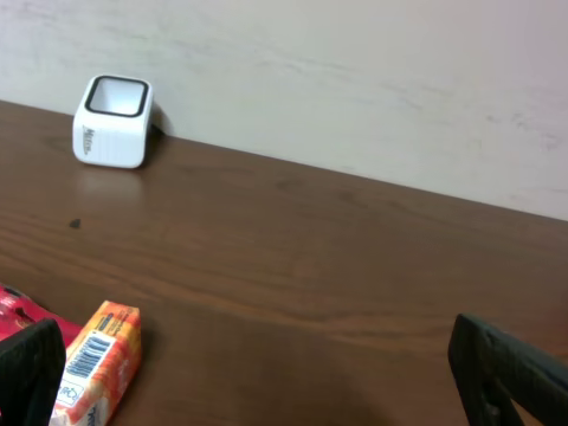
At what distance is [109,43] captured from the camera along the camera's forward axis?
0.525 metres

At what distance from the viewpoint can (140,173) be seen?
478 millimetres

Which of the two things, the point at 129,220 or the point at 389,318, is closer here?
the point at 389,318

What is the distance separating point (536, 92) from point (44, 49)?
689mm

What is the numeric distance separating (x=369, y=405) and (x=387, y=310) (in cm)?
10.5

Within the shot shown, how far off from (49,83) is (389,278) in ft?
1.848

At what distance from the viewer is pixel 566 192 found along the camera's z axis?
23.50 inches

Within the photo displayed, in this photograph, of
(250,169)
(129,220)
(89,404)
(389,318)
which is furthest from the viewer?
(250,169)

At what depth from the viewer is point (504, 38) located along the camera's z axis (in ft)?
1.637

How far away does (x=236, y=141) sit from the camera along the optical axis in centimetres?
58.9

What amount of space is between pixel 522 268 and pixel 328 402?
0.335m

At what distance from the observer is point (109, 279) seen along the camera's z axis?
31.8cm

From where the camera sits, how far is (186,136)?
0.590 metres

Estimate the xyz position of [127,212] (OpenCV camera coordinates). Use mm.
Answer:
(-170, -1, 403)

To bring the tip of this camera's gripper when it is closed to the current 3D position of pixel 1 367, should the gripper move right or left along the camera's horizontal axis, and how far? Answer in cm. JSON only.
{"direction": "left", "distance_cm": 4.4}

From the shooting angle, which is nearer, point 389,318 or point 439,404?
point 439,404

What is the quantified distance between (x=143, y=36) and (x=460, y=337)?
0.558 meters

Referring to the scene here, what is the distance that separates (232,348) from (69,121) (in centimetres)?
47.0

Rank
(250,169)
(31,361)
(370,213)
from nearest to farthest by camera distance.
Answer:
1. (31,361)
2. (370,213)
3. (250,169)

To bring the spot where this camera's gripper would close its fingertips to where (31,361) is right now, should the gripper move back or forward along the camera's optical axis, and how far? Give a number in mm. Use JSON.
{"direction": "back", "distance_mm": 18}

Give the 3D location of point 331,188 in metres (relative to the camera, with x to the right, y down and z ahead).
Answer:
(0.066, -0.034, 0.553)

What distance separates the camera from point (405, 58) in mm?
517

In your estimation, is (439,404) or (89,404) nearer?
(89,404)

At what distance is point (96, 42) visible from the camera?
0.525 m

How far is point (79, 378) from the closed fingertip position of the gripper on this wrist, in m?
0.143

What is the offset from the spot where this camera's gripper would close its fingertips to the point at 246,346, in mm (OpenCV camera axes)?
(-21, 68, 199)

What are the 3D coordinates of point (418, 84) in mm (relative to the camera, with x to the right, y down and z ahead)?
(180, -173, 532)
